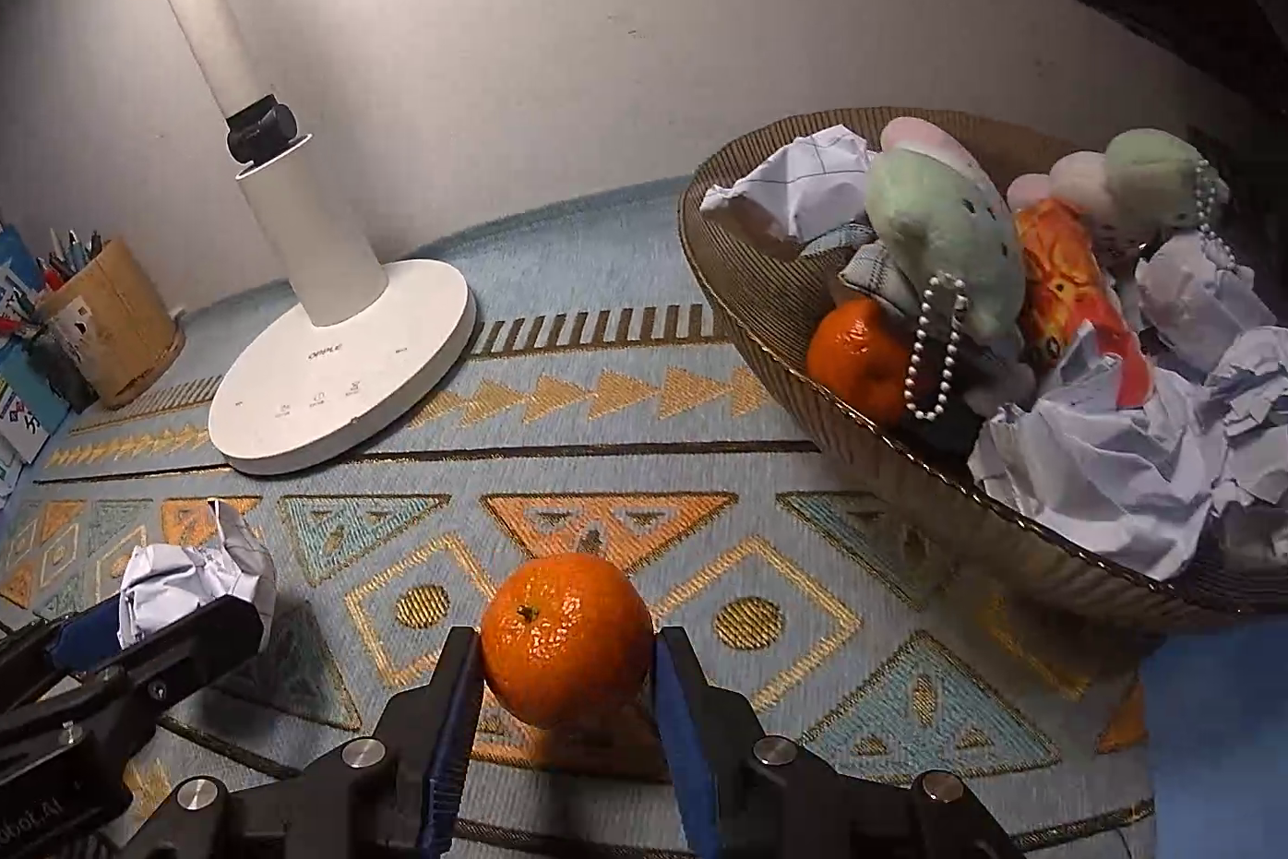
Q1. To grasp the orange mandarin at (566, 647), what opening width is needed? Measure in m. Just the number.
A1. 0.036

Q2. Which would the camera see as farther away: the paper ball at (195, 573) or the orange mandarin at (566, 647)?
A2. paper ball

